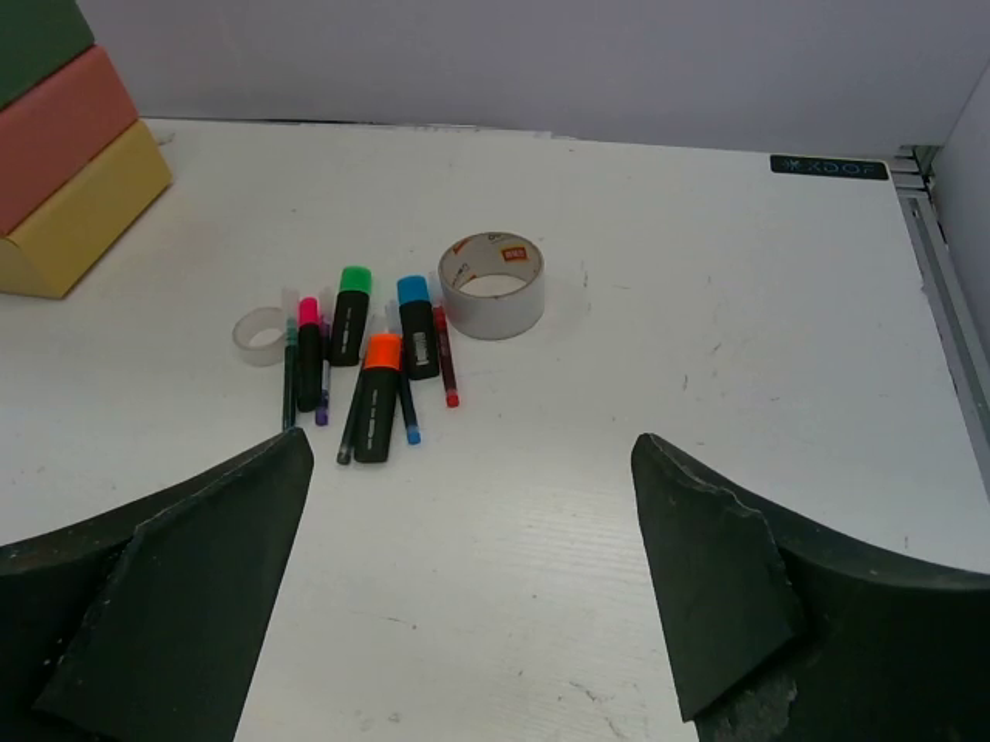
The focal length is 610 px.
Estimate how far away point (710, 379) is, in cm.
45.1
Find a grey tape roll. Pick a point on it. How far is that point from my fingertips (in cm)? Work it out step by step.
Where the fingertips would meet: at (469, 447), depth ~ 14.9 cm
Grey tape roll: at (489, 254), depth ~ 52.3 cm
Ahead = object depth - fingertip depth = 52.3 - 14.9 = 37.4 cm
Right of the fingertips ~ 0.1 cm
Down from the fingertips ~ -12.5 cm
Straight-line distance = sqrt(ahead**2 + right**2 + down**2) = sqrt(37.4**2 + 0.1**2 + (-12.5)**2) = 39.4 cm
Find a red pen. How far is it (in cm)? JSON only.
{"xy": [444, 367], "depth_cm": 46.8}
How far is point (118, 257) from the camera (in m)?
0.60
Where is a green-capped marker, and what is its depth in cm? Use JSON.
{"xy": [356, 279], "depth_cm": 52.9}
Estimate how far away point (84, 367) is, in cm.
50.9
